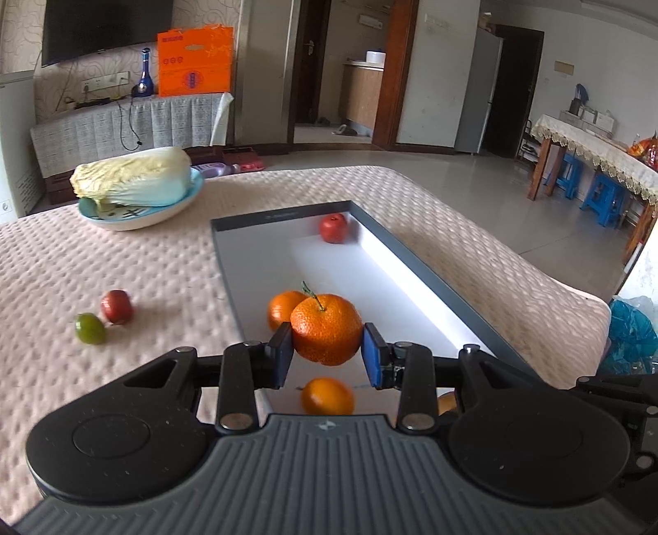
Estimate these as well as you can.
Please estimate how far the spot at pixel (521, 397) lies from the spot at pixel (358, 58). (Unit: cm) Approximately 383.8 centimetres.
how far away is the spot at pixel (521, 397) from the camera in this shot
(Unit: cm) Its depth is about 6.0 centimetres.
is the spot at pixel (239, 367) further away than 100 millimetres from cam no
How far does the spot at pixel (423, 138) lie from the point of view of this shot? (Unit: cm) That's 271.8 centimetres.
